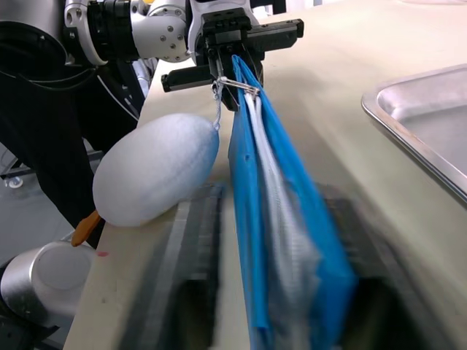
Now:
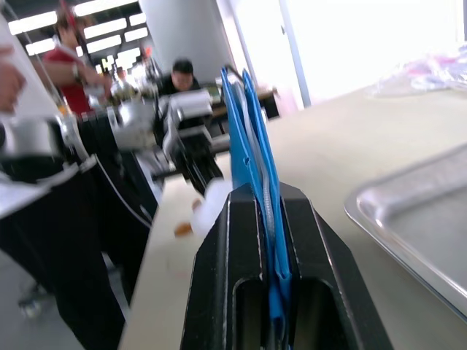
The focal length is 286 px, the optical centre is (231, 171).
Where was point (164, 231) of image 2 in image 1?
[158, 108]
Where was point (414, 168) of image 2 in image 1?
[443, 74]
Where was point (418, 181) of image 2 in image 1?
[444, 88]
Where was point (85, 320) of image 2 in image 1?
[68, 195]
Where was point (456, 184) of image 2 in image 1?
out of view
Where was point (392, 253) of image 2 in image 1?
[404, 150]
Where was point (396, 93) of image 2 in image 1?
[433, 1]
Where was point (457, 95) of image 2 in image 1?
out of view
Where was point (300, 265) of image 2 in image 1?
on the gripper
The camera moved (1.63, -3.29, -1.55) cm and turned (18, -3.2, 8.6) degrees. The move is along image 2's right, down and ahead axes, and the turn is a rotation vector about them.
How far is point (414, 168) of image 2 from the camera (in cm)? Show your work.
Match in image 1: (443, 74)
Lens distortion: too large to triangulate
Depth: about 28.0 cm
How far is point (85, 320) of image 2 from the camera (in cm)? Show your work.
Match in image 1: (68, 195)
Lens distortion: small
Without the rotation = (68, 195) rotated by (-18, 3.2, -8.6) degrees = (87, 314)
Shift in y = 314 - 320 = -6 px, too small to triangulate
Depth: about 82.1 cm
